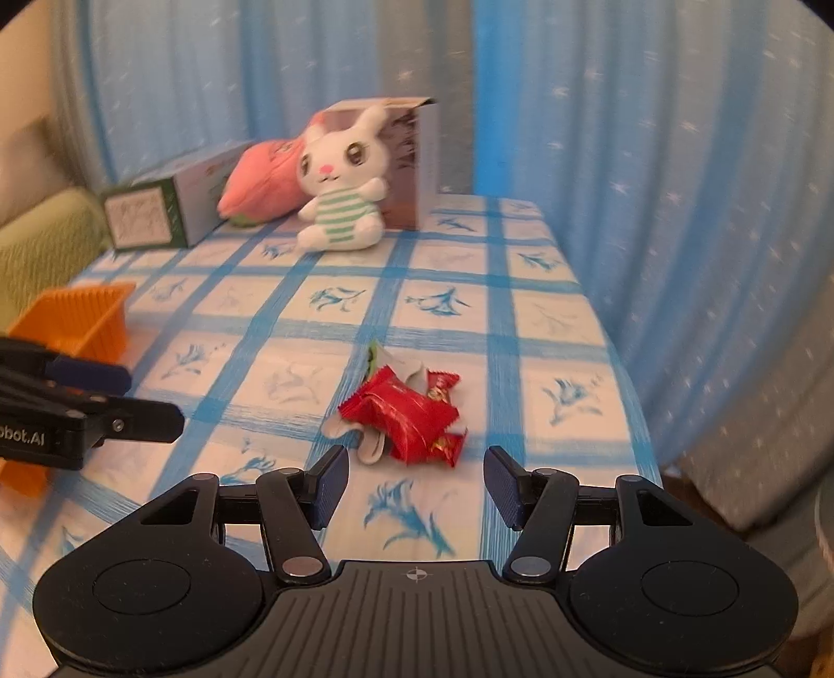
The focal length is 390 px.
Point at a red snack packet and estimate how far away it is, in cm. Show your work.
Pixel: (383, 403)
Endpoints: (362, 385), (435, 439)
Apparent span = sqrt((435 - 362)**2 + (439 - 385)**2) = 91 px
Actual span ~ 6.2 cm
Depth = focal length * actual span / apparent span = 390 * 6.2 / 91 = 26.6 cm
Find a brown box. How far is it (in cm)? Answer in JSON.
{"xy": [409, 133], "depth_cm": 44.8}
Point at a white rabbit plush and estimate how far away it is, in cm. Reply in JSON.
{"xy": [343, 166], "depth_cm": 42.0}
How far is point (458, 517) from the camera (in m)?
0.23
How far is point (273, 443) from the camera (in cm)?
27.4
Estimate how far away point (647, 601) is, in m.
0.04
